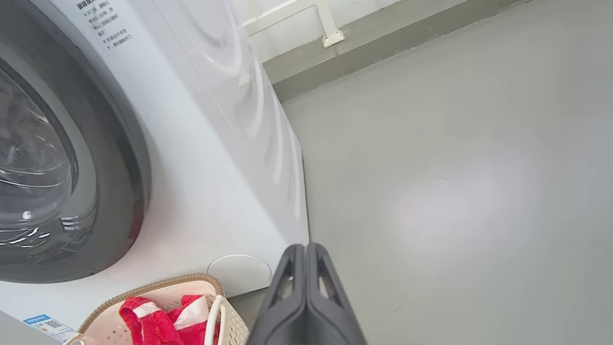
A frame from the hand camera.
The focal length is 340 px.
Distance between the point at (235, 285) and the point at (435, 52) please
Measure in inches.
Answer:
37.8 in
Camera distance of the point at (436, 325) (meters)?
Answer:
0.490 m
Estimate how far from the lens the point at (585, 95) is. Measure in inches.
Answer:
29.9 in
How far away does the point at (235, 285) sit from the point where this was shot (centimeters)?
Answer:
61.2 cm
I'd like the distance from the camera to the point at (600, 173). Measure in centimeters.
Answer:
59.6 cm
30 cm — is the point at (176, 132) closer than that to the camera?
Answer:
No
